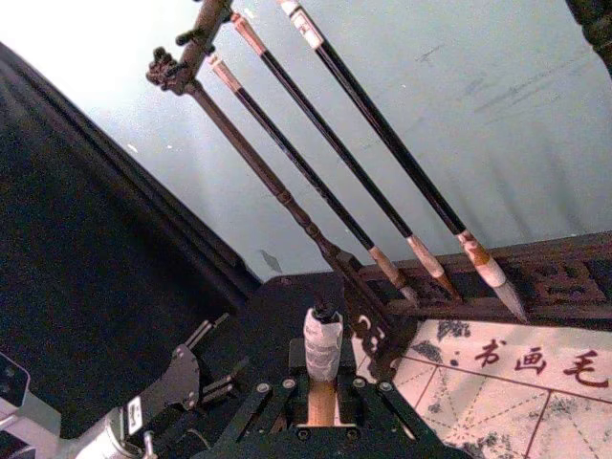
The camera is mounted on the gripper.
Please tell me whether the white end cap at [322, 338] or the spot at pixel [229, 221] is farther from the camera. The spot at pixel [229, 221]
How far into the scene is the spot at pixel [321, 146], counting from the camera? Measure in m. Approx. 0.462 meters
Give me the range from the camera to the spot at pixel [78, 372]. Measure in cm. Approx. 82.1 centimeters
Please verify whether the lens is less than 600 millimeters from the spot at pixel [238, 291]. No
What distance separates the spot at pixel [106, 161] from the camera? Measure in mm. Approx. 892 millimeters
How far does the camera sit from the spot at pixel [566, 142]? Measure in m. Approx. 0.281 meters
